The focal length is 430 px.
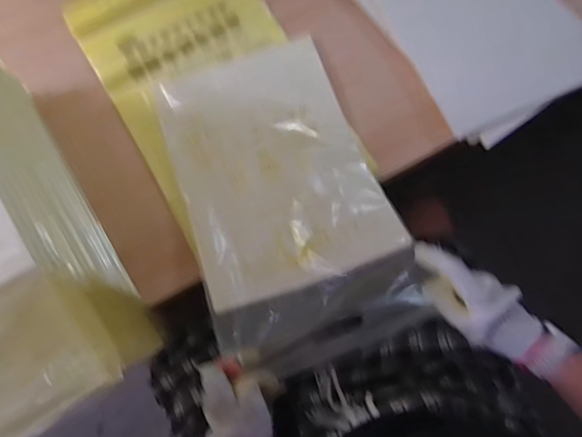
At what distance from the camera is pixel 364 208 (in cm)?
56.3

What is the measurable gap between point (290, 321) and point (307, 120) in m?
0.292

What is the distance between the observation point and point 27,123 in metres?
0.536

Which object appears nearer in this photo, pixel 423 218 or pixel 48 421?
pixel 48 421

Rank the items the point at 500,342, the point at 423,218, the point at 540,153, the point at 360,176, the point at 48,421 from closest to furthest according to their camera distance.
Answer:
the point at 48,421 → the point at 500,342 → the point at 360,176 → the point at 423,218 → the point at 540,153

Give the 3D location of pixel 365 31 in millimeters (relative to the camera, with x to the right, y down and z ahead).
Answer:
(118, -295, 672)

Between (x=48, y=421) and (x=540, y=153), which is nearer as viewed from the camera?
(x=48, y=421)

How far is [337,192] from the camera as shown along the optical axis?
0.568 meters

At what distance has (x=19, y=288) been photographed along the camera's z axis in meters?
0.301

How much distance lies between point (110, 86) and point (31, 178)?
29.3cm

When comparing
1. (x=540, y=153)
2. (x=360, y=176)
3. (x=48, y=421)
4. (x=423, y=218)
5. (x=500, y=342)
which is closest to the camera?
(x=48, y=421)

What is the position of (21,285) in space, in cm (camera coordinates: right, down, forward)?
(-19.1, 4.8, 30.2)

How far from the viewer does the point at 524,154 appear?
1.645 metres

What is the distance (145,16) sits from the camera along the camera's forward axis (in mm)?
686

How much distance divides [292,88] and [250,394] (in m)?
0.424

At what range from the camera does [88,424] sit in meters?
1.288

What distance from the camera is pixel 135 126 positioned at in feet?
2.106

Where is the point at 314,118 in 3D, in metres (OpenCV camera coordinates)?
(0.035, -0.147, 0.624)

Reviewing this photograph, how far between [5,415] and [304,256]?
1.068 ft

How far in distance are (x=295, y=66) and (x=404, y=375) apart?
46.9 centimetres

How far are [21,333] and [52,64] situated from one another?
1.786 ft

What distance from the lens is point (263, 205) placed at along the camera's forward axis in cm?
54.1

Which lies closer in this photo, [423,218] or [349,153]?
[349,153]
